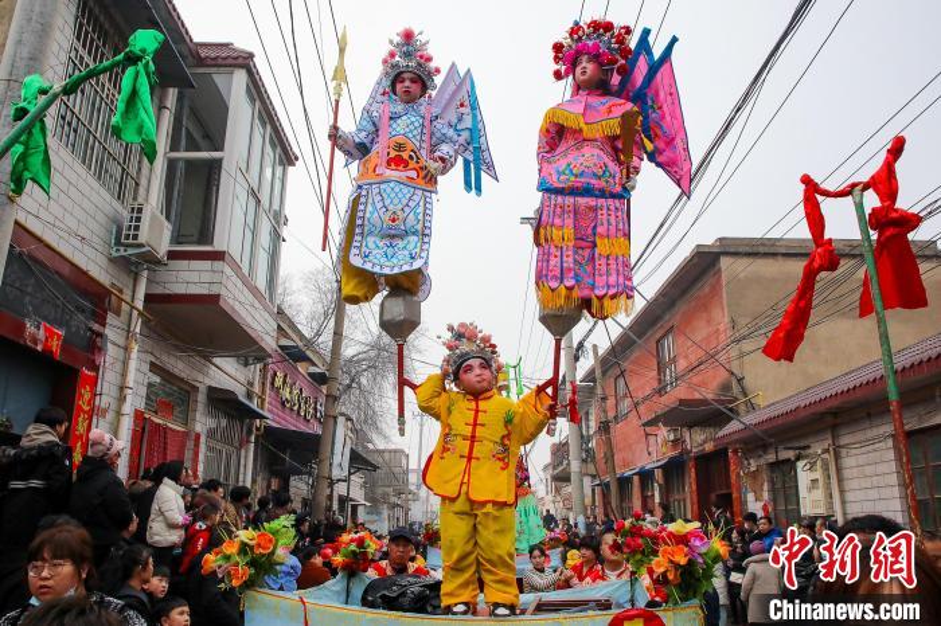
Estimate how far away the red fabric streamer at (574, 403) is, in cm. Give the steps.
Edge pixels: (571, 381), (574, 424)
True size ~ 29.9 cm
Apparent size = sqrt((574 - 571)**2 + (424 - 381)**2) = 43 px
Focal length ~ 730 px
Distance from the camera = focal length * true size / apparent size = 730 * 29.9 / 43 = 507.6 cm
